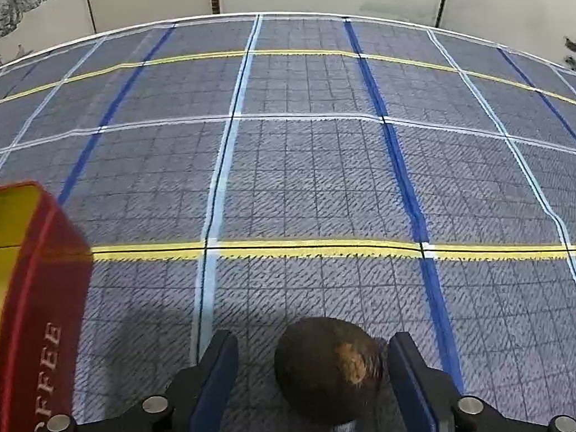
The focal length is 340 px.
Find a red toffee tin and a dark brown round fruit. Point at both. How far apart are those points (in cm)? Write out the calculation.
Red toffee tin: at (48, 262), depth ≈ 10.9 cm
Dark brown round fruit: at (330, 376), depth ≈ 10.4 cm
Difference in the image plane ≈ 11.7 cm
Depth difference = 10.9 - 10.4 = 0.5 cm
Total distance = √(difference in the image plane² + depth difference²) = √(11.7² + 0.5²) = 11.7 cm
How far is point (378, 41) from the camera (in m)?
0.310
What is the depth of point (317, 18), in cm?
34.3
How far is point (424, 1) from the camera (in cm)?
57.9
